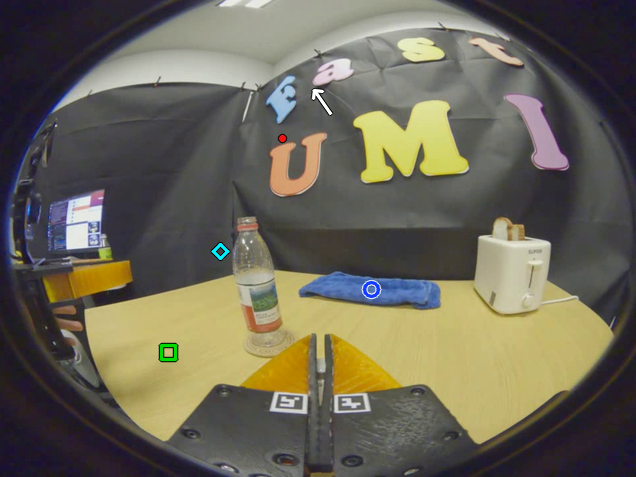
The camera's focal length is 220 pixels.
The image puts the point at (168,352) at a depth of 23.9 centimetres.
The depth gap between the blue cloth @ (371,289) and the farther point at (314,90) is 29.6 centimetres.
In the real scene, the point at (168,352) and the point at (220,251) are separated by 88.7 centimetres, point to point.
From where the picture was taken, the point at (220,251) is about 107.1 centimetres away.
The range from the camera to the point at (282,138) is 94.6 centimetres.
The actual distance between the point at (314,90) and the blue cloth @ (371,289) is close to 105.8 centimetres.
